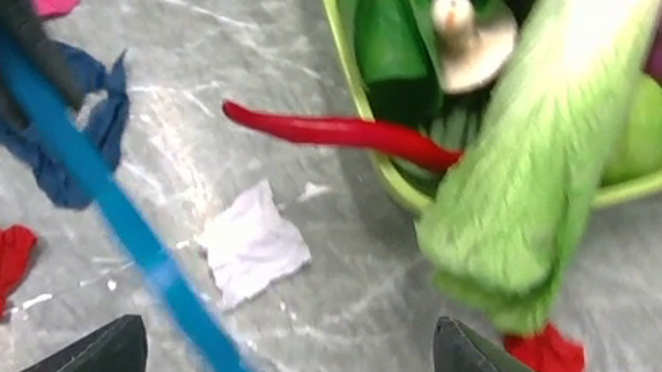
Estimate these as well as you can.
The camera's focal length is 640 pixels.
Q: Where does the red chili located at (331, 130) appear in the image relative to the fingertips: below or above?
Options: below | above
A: above
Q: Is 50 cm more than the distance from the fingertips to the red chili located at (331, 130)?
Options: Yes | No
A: Yes
